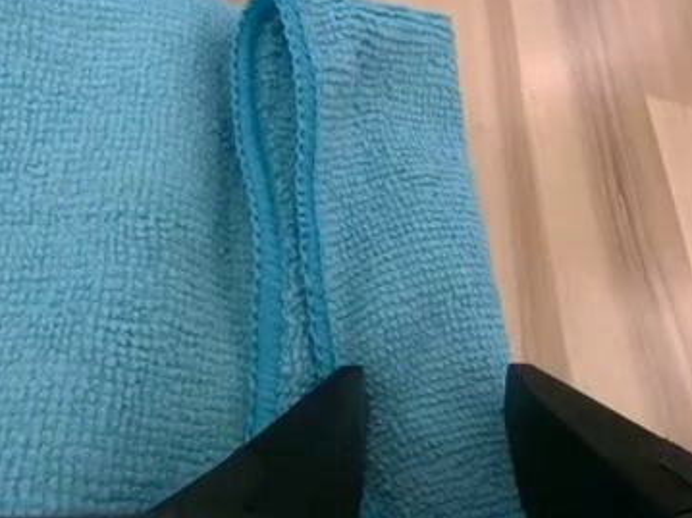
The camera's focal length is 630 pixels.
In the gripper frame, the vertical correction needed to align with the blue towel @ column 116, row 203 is 33 millimeters up.
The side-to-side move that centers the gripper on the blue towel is 52 millimeters left.
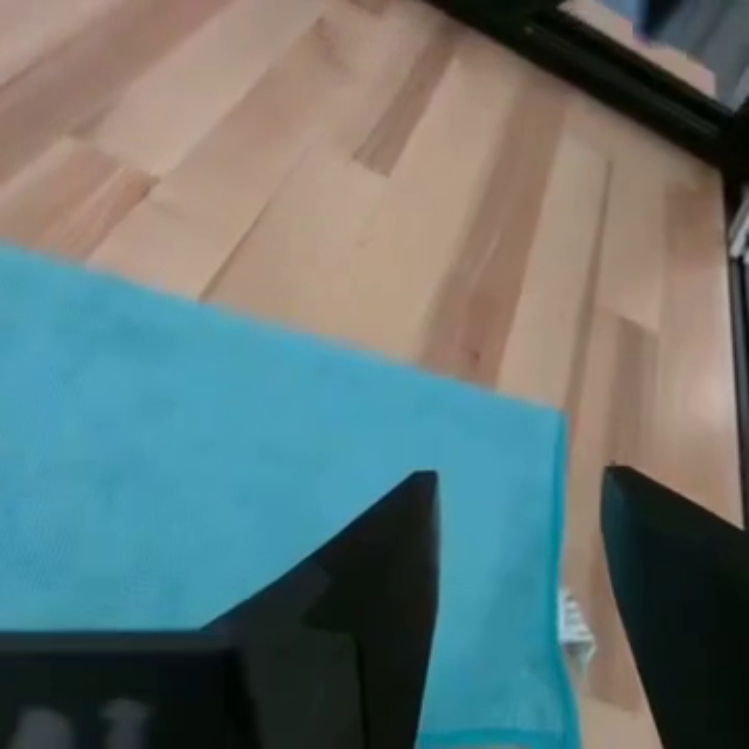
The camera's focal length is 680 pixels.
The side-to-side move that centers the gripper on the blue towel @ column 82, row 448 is 136 millimeters left.
